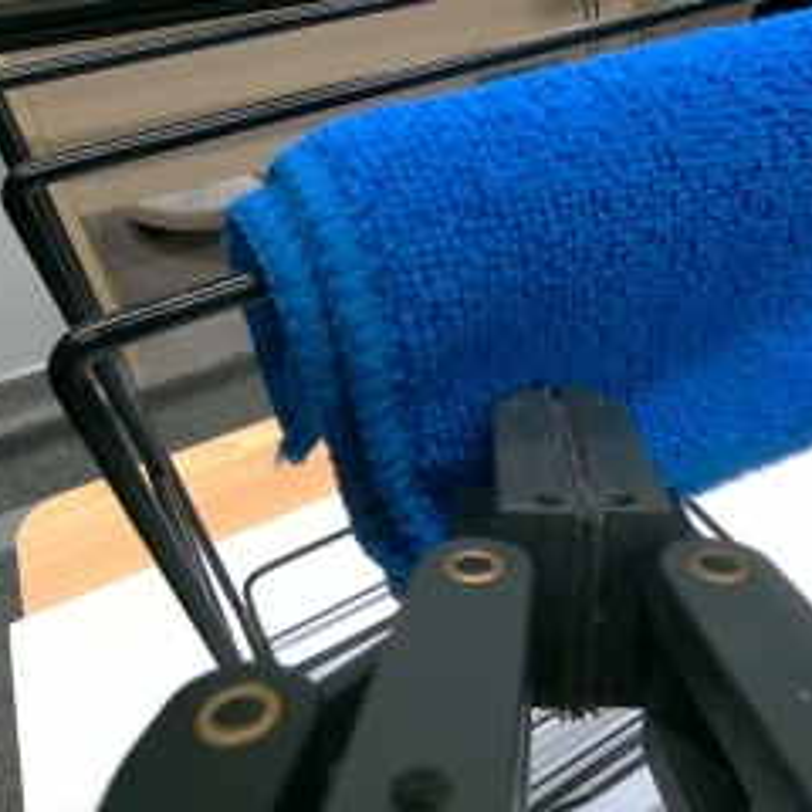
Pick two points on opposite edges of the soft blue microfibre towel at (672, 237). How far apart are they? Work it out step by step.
True span: about 7.5 cm
Edges: (611, 54), (750, 468)
Apparent span = sqrt((750 - 611)^2 + (468 - 54)^2) = 437 px
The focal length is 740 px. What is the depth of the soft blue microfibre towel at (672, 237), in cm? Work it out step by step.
Distance from the camera = focal length * true span / apparent span = 740 * 7.5 / 437 = 12.7 cm
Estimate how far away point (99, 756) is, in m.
0.311
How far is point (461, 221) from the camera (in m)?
0.113
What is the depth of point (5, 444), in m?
1.292
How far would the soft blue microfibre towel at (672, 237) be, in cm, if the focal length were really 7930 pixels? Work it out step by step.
Distance from the camera = focal length * true span / apparent span = 7930 * 7.5 / 437 = 136.1 cm
